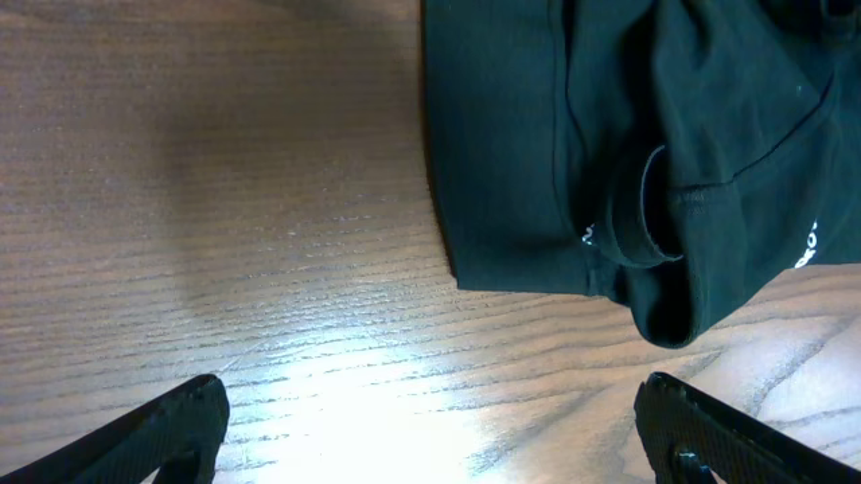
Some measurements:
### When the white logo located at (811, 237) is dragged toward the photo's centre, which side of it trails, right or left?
right

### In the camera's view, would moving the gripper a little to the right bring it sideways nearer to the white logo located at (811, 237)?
yes

